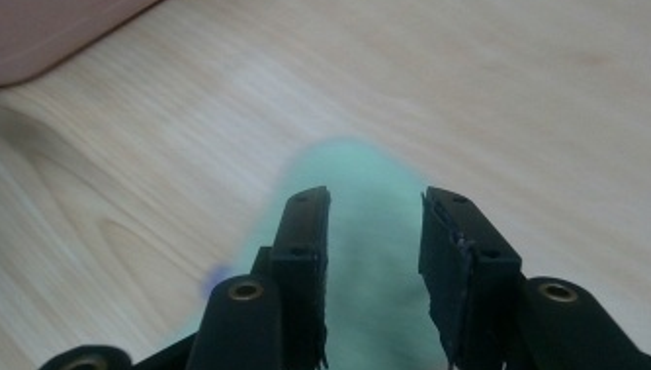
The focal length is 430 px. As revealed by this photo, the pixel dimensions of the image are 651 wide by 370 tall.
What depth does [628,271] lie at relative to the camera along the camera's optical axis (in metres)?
0.16

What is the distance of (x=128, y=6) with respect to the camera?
8.51 inches

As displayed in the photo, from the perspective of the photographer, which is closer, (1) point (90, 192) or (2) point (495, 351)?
(2) point (495, 351)

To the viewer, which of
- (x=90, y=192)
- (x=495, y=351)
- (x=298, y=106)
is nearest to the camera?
(x=495, y=351)

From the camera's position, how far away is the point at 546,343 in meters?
0.06

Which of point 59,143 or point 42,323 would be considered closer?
point 42,323

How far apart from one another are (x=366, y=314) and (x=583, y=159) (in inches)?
4.83

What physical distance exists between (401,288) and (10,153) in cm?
17.1

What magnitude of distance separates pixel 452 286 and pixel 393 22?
7.25 inches

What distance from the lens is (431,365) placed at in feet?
0.47

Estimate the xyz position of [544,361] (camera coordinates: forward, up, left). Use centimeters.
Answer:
(5.9, -2.5, -3.1)

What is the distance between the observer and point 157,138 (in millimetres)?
187

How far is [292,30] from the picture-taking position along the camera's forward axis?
225mm

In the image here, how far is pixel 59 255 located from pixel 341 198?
0.357 ft

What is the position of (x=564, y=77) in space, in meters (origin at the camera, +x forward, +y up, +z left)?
(0.215, 0.054, -0.121)

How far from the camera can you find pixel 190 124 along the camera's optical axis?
0.629 feet

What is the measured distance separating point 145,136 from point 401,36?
0.14m

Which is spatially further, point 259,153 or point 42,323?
point 259,153

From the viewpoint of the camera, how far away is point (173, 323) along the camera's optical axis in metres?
0.15

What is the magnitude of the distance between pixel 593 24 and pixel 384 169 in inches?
6.27

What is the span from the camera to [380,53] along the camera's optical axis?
21.8 cm

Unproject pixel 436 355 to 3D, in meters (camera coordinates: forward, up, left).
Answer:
(0.143, -0.059, -0.039)

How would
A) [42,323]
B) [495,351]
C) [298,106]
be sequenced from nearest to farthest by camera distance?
[495,351], [42,323], [298,106]
